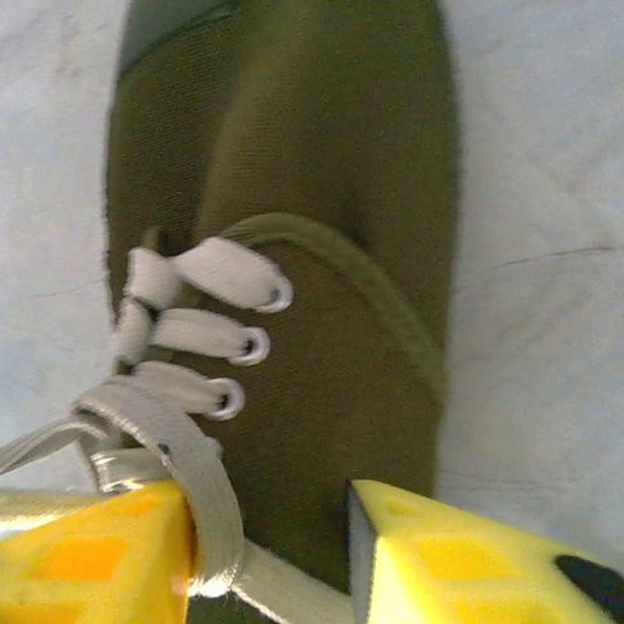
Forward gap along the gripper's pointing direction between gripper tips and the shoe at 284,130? About 1.7 in.
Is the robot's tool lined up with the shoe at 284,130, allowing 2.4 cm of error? No.
